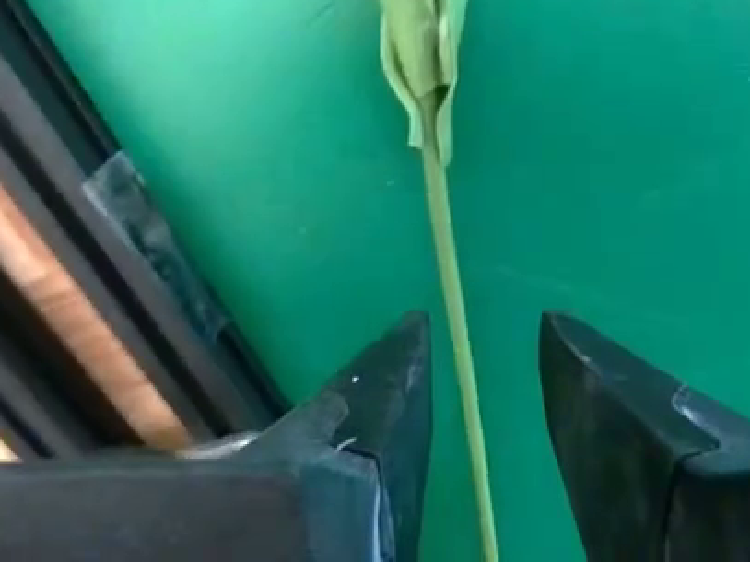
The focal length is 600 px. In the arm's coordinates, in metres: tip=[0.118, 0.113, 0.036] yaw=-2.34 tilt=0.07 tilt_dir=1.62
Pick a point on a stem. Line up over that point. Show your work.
Stem: pixel (443, 249)
Where the gripper would land: (477, 230)
Error right in the picture ≈ -0.009 m
Error up in the picture ≈ -0.005 m
Picture right, in the arm's axes = (cos(yaw), sin(yaw)) = (cos(-2.34), sin(-2.34)) = (-0.696, -0.718)
Picture up, in the arm's axes = (-sin(yaw), cos(yaw)) = (0.718, -0.696)
Move = error right × picture right + error up × picture up = -0.009 × (-0.696, -0.718) + (-0.005) × (0.718, -0.696) = (0.003, 0.010) m
Goal = tip + move = (0.118, 0.113) + (0.003, 0.010) = (0.121, 0.123) m
Length of the move = √(0.003² + 0.010²) = 0.010 m
Lined up already (within 0.02 m)? 0.010 < 0.02, so yes
